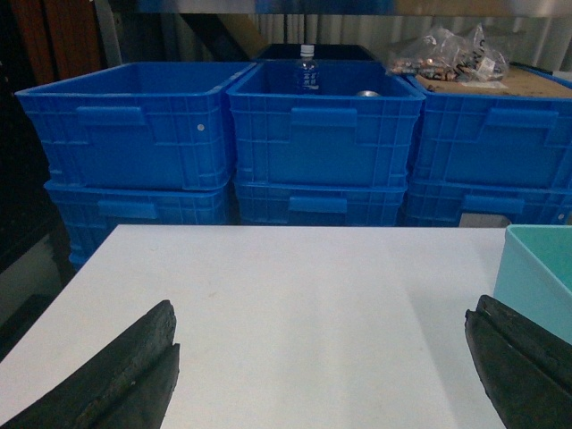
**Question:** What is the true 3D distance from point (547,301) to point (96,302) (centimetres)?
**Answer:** Close to 50.8 cm.

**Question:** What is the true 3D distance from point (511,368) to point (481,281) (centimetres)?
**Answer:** Close to 46.6 cm.

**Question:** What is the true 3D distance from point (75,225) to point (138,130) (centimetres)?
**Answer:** Close to 24.4 cm.

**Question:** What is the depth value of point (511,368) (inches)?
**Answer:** Estimated at 3.3 in.

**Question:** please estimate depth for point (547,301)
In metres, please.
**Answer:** Maybe 0.343 m.

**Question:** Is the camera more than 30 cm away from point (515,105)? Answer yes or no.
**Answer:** yes

